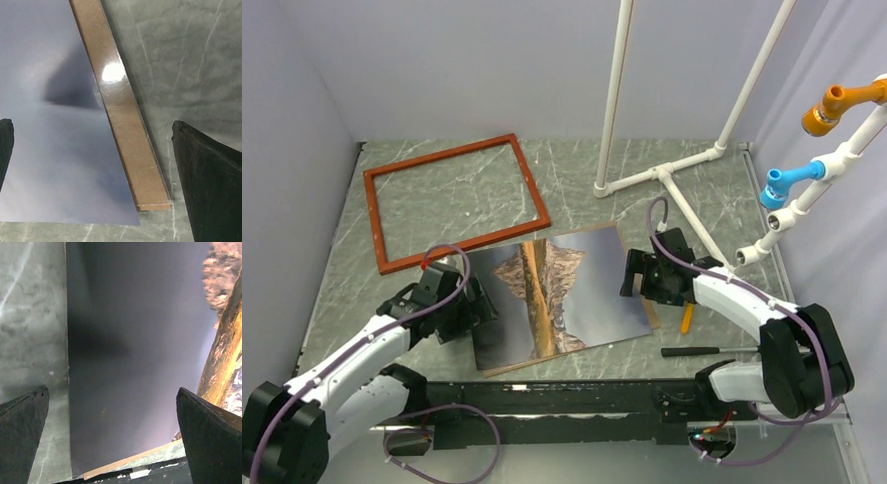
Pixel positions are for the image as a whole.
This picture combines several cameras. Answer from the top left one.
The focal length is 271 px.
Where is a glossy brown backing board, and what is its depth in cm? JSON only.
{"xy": [113, 87], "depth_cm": 15.3}
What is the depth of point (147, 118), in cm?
15.9
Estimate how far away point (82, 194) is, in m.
0.20
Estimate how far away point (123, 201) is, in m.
0.19
